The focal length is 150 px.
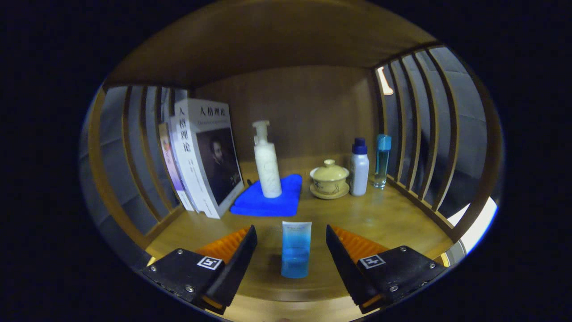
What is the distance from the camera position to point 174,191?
0.26 metres

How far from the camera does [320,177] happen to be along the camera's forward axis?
11.35 inches

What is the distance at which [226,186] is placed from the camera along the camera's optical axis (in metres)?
0.31

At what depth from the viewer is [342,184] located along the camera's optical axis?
0.951ft

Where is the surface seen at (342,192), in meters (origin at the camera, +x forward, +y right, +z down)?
(0.298, 0.113, 0.062)

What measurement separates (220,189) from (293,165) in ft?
0.66

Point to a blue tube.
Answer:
(296, 249)

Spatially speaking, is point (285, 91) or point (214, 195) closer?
point (214, 195)

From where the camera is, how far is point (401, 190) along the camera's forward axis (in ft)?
0.87

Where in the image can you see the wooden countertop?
(379, 219)

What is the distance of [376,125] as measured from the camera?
0.34 m

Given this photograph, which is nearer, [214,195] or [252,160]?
[214,195]

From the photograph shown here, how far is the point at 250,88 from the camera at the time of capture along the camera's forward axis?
31.9cm

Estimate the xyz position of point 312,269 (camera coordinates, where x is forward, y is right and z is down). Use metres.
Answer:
(0.139, 0.029, 0.150)

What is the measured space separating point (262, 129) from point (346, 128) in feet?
0.71

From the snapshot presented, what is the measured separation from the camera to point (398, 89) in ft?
0.66

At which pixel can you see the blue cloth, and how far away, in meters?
(268, 201), 0.280 meters

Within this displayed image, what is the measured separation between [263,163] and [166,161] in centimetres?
22.0

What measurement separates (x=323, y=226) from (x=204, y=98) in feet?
1.53

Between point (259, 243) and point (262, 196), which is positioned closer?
point (259, 243)
